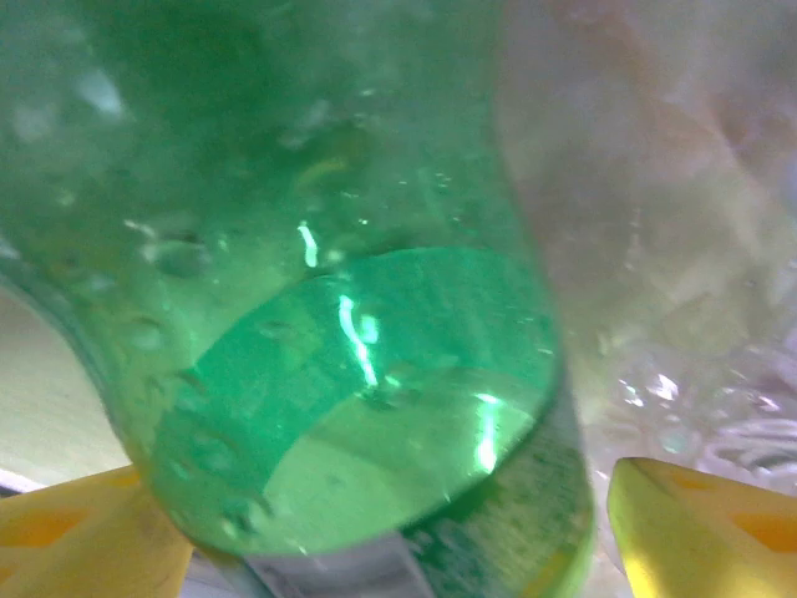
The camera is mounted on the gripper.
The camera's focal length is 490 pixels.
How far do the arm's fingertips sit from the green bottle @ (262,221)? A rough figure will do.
5 cm.
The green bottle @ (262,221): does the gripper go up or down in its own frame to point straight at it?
Up.
